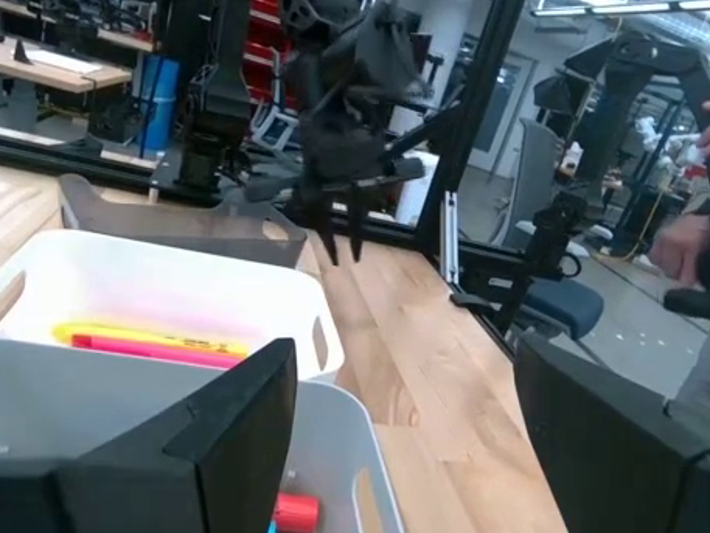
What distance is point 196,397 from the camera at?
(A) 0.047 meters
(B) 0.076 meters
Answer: B
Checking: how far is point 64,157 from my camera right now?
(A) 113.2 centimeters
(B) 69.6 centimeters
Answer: B
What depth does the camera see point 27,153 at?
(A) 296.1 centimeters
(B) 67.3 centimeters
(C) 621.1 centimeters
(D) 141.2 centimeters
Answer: B
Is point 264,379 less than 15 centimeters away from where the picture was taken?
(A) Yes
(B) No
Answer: A
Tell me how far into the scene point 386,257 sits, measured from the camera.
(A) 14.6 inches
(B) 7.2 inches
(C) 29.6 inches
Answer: C
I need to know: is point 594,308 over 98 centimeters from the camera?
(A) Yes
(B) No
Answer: A
